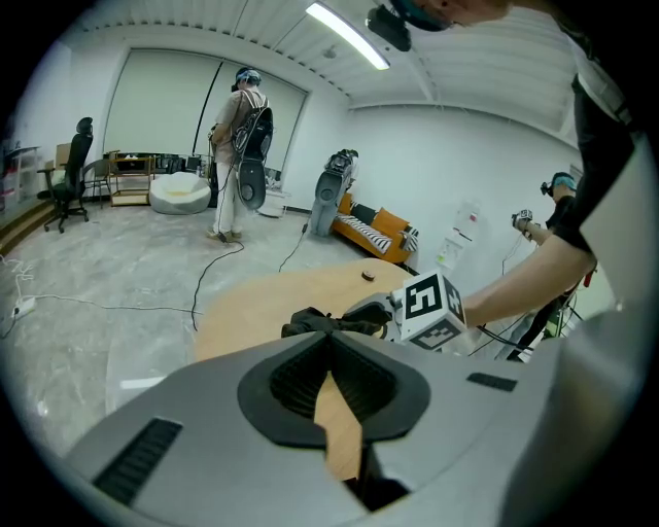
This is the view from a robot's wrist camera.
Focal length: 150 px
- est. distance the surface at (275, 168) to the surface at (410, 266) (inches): 122.9
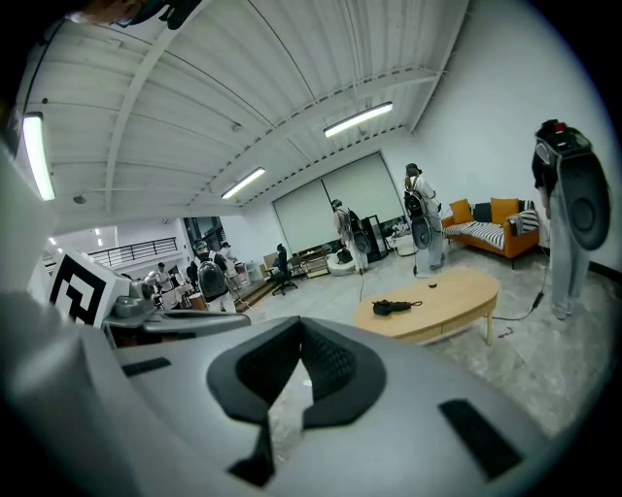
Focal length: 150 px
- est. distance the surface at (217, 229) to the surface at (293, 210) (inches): 146.9
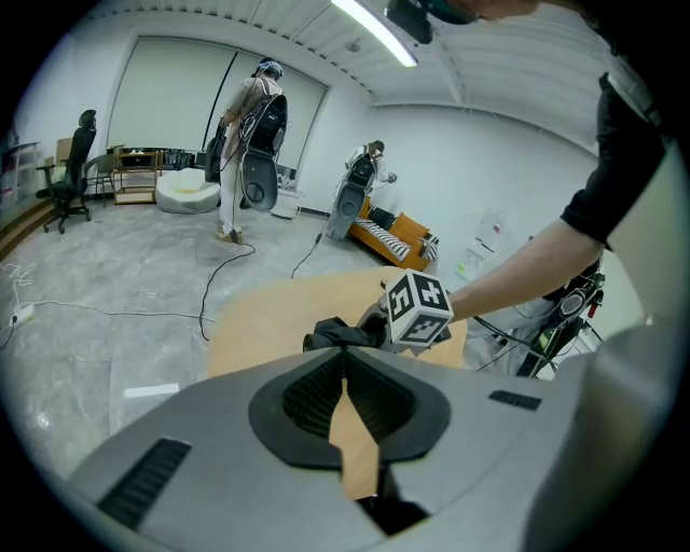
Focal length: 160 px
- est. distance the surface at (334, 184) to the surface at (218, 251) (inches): 110.8
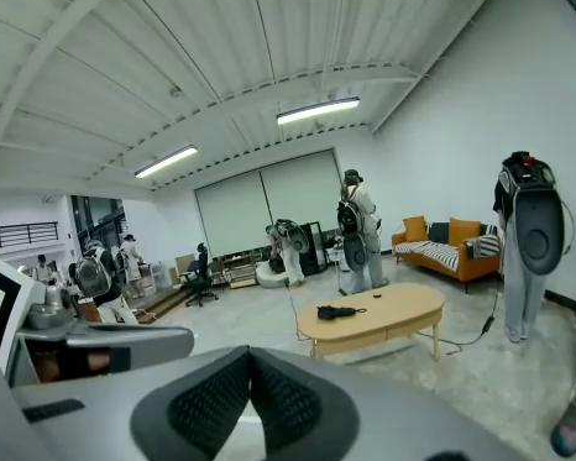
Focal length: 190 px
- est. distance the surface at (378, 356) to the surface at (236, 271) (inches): 133.2
